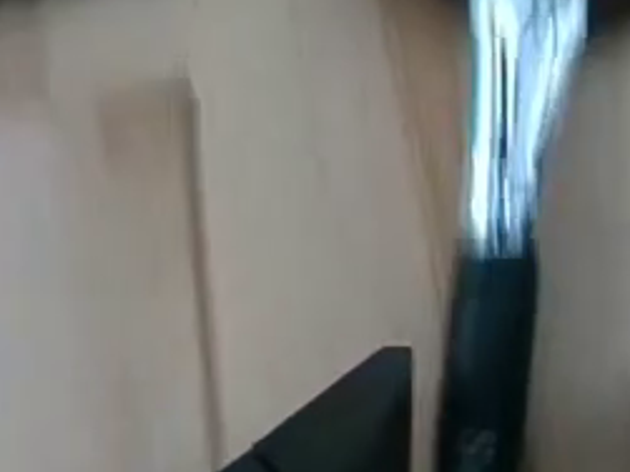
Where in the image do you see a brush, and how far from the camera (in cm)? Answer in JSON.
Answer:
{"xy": [493, 279], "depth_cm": 11.4}

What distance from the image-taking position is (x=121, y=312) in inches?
5.18

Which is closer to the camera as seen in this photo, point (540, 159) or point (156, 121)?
point (540, 159)

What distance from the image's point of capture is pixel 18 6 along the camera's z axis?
154 mm

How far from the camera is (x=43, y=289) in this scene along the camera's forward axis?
136 mm

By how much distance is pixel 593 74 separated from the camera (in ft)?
0.409

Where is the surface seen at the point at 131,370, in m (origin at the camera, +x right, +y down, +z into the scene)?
(-0.027, 0.020, 0.128)

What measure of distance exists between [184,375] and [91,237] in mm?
28

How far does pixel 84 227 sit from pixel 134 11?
0.039 metres

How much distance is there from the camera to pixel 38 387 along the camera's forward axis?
13.1 cm

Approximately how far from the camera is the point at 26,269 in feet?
0.452

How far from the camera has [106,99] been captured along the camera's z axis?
0.144m

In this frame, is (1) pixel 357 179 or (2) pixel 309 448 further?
(1) pixel 357 179

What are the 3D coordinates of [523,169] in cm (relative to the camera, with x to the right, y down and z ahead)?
(3.1, -1.0, 11.8)

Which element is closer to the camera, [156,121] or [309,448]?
[309,448]

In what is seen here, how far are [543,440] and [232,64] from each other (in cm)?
7.9

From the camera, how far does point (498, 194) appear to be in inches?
4.61
